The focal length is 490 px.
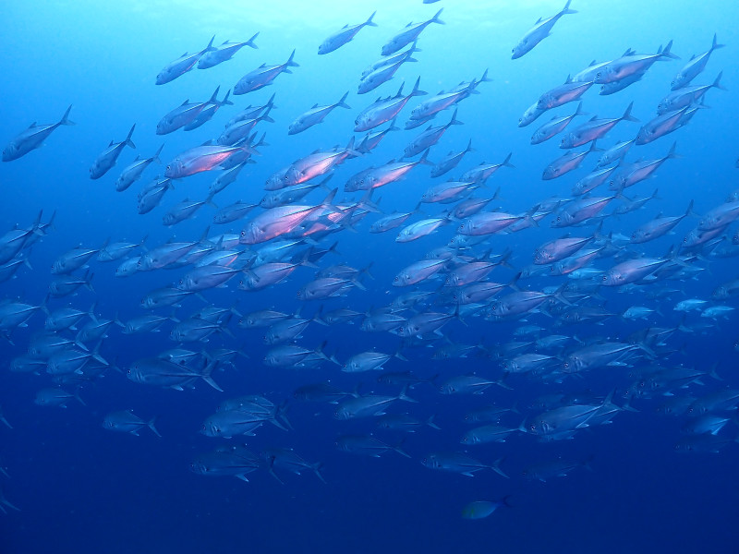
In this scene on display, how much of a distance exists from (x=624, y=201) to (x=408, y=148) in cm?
366

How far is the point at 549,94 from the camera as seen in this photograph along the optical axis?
5930mm

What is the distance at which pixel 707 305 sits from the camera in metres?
11.0

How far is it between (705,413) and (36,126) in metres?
9.81

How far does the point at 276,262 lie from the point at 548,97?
12.5 ft

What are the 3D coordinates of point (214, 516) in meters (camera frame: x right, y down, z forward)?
(-3.63, 5.62, 11.59)

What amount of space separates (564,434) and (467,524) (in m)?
6.31

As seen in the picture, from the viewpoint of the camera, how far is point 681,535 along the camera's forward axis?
41.8 feet

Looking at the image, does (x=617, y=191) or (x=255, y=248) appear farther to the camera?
(x=255, y=248)

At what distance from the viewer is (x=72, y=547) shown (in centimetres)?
1104

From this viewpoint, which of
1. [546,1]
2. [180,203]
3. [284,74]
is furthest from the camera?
[284,74]

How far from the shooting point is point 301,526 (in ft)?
37.7

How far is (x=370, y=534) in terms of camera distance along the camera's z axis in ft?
37.8

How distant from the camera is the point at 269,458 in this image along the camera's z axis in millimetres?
6270

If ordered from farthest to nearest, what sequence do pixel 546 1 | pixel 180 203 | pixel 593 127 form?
pixel 546 1
pixel 180 203
pixel 593 127

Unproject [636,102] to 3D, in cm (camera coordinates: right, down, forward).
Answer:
(2275, -1494, 4219)

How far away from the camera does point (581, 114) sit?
6.98m

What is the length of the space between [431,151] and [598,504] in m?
34.8

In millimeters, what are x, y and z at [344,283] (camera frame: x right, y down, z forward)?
(-323, 76, 6277)

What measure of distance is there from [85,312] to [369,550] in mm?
7955

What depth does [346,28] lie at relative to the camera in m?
6.36

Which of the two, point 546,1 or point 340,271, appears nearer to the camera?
point 340,271
